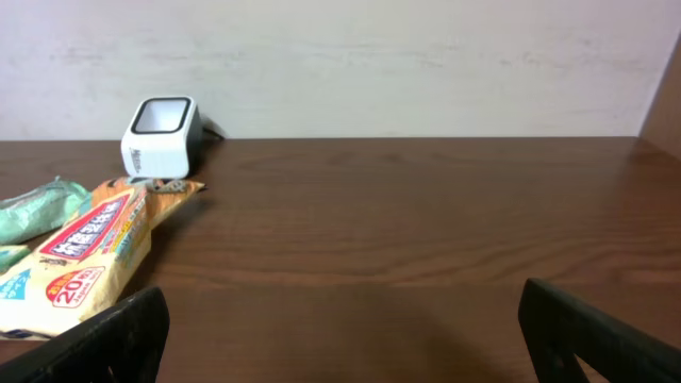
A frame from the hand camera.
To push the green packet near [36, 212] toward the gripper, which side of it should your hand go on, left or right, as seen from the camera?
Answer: Left.
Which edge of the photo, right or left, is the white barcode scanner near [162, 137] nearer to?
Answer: Left.
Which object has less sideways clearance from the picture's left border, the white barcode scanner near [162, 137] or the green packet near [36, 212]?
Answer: The green packet.
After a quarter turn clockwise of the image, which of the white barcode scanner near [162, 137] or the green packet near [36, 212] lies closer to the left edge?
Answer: The green packet.
